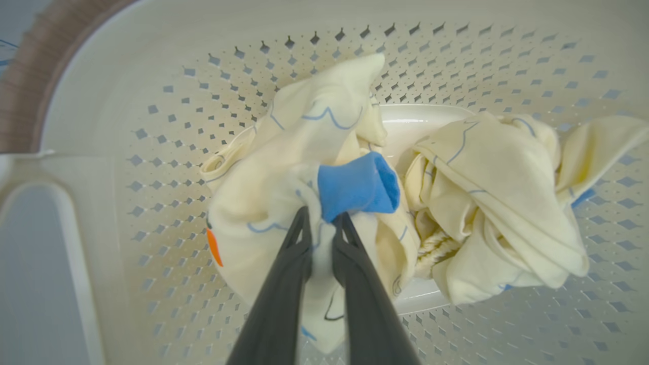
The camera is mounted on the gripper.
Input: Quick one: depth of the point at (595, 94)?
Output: 11.8 centimeters.
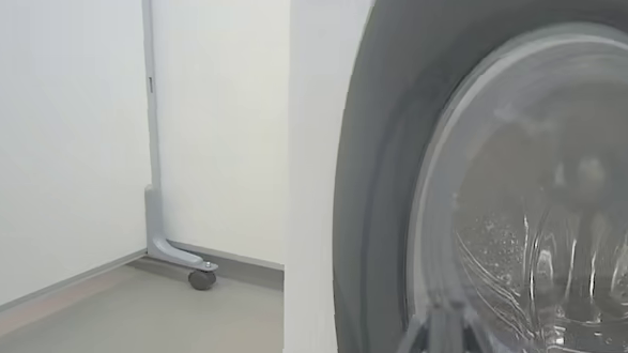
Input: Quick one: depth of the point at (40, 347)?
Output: 111.1 centimeters.
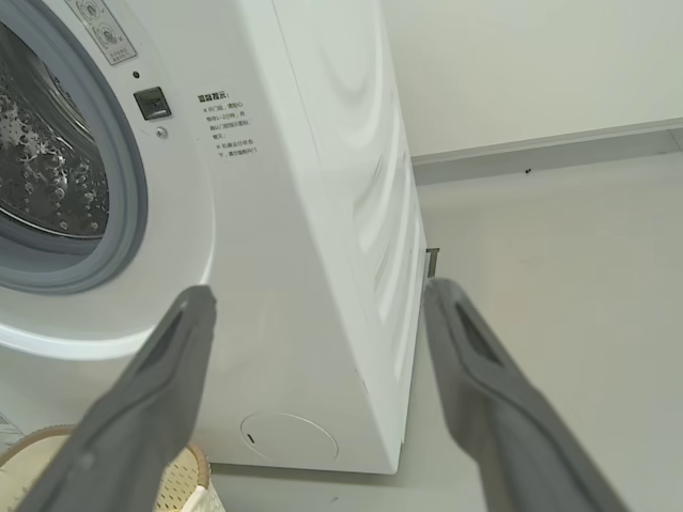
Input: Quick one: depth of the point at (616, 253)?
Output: 80.0 centimeters.
